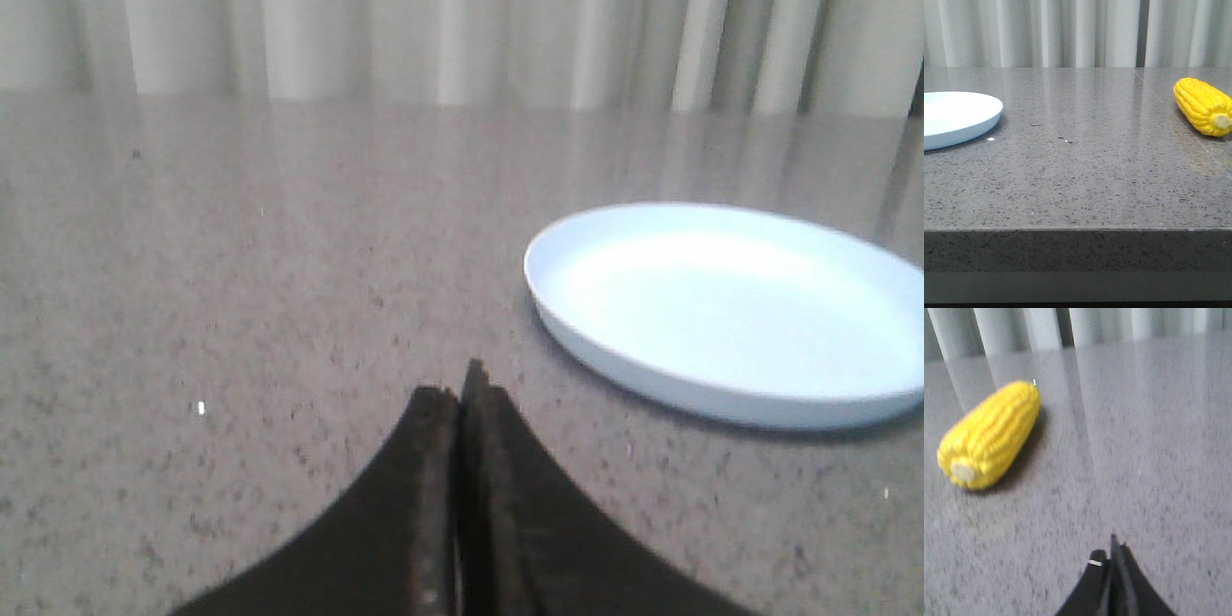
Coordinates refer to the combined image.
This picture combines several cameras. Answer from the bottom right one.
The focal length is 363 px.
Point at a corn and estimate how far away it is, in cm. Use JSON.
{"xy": [990, 435], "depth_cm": 27.7}
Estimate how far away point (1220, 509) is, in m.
0.234
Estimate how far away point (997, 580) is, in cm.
20.3
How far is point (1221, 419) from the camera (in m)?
0.349
